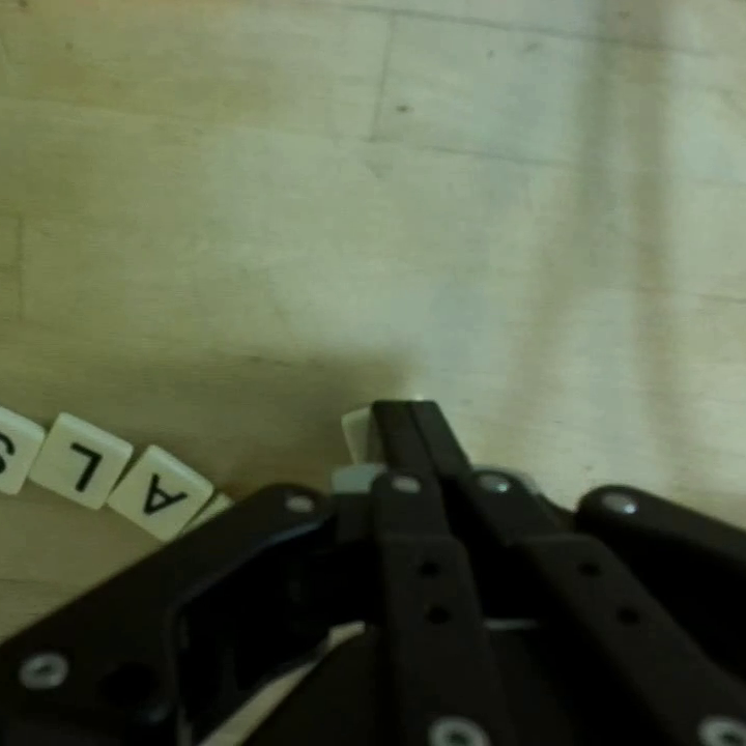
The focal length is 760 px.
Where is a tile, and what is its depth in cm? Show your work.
Pixel: (85, 457)
Edges: (44, 444), (118, 480)
Size in pixels = sqrt((118 - 44)^2 + (480 - 444)^2) = 82 px
Actual size: about 1.9 cm
Depth = focal length * actual size / size in pixels = 760 * 1.9 / 82 = 17.6 cm
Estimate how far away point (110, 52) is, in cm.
14.3
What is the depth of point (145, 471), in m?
0.177
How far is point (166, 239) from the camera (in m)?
0.158
